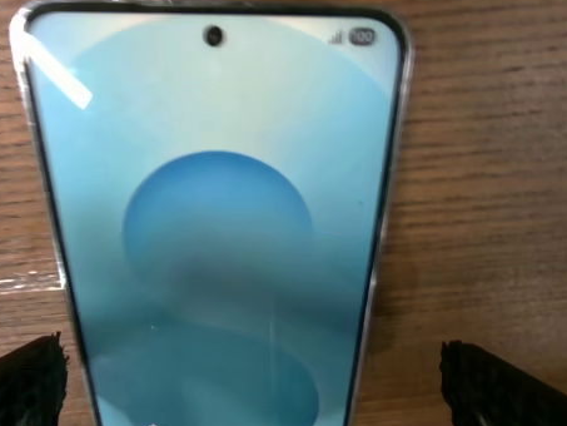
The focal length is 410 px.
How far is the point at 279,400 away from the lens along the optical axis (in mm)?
107

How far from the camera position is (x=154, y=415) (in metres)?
0.105

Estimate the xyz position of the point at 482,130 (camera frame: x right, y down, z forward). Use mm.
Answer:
(44, -18, 92)

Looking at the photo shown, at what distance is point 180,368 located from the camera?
0.326 ft

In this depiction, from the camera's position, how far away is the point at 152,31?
7.0cm

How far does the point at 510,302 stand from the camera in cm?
11.2

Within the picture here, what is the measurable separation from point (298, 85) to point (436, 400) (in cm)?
10.4

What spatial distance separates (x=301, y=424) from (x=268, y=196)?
0.223 ft

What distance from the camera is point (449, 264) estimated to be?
0.344 ft

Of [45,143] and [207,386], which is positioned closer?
[45,143]

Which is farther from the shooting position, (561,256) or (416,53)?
(561,256)

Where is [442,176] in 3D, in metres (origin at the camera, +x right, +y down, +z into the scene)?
(0.036, -0.008, 0.095)

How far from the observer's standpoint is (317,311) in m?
0.096

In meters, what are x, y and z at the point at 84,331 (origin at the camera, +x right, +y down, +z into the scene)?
(-0.047, 0.028, 0.093)

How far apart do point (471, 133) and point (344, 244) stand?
0.123 feet

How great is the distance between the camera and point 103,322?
0.303 feet

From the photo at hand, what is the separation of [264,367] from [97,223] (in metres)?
0.054

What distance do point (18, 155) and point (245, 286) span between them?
0.187 feet

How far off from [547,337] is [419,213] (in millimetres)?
60

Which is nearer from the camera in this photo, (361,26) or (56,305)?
(361,26)

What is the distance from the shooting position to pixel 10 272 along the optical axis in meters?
0.093
